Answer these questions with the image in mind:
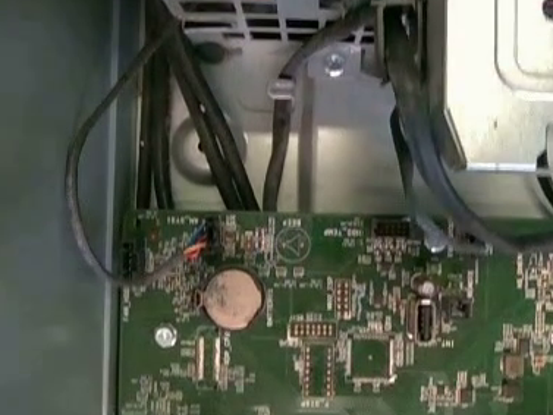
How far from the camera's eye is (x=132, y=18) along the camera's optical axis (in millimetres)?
209

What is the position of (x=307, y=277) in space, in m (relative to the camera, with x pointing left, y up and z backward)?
(-0.011, -0.025, -0.206)

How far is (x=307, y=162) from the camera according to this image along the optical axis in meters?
0.222

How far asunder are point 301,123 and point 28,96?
0.344ft

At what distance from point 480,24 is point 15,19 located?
0.104 m

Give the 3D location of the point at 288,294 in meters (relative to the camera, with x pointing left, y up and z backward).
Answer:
(-0.004, -0.031, -0.206)

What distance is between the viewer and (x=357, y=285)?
20.5 cm

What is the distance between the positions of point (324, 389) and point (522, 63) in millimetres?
131

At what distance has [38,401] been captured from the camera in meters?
0.151

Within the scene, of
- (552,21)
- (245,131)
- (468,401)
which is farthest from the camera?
(245,131)

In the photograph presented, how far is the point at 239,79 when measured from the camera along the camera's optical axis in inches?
8.93

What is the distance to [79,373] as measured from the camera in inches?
7.05

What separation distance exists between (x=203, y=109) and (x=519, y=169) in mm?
127

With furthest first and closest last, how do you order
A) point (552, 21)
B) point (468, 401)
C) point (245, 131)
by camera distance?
1. point (245, 131)
2. point (468, 401)
3. point (552, 21)

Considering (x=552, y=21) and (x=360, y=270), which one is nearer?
(x=552, y=21)

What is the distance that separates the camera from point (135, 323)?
208mm

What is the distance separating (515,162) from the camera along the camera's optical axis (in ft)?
0.401

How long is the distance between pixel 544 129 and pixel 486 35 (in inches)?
0.95

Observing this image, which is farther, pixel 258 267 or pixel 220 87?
pixel 220 87

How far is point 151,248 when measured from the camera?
20.8 centimetres

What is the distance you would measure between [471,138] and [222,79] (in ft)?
0.414

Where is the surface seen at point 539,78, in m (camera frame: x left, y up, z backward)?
(-0.057, 0.028, -0.122)
